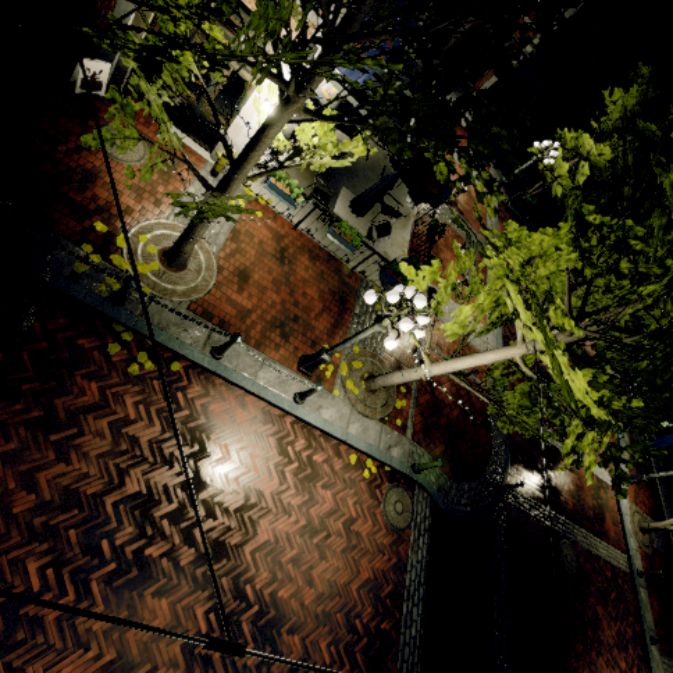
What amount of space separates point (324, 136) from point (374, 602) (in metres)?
9.32

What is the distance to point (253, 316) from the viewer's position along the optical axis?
32.5 ft

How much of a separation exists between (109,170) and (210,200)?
9.50 ft

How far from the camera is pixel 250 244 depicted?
34.8ft

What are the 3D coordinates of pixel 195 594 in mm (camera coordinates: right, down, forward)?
(-2199, 4042, 7452)

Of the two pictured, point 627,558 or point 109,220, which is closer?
point 109,220

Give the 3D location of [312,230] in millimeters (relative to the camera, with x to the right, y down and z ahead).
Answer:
(-645, -2937, 12093)

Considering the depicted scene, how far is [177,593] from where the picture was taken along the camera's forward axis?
288 inches

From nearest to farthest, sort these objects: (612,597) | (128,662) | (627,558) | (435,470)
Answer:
(128,662)
(435,470)
(612,597)
(627,558)

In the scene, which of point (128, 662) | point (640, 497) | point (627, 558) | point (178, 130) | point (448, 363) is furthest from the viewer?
point (640, 497)

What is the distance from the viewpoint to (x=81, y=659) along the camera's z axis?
6384mm

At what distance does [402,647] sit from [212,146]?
11.8 meters

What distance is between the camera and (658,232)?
17.0 feet

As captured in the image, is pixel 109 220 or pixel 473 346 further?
pixel 473 346

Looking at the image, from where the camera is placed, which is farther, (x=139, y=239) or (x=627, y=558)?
(x=627, y=558)

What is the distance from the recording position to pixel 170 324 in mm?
8629

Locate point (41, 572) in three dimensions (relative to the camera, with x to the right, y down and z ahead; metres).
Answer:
(-3.93, 3.13, 6.44)

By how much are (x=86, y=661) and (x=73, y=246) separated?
20.5 feet

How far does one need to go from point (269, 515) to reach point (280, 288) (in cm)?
492

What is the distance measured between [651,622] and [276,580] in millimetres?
15272

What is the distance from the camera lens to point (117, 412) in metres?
7.69

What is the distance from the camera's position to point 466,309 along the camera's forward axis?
7.87 metres

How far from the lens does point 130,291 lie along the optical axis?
8.38 meters
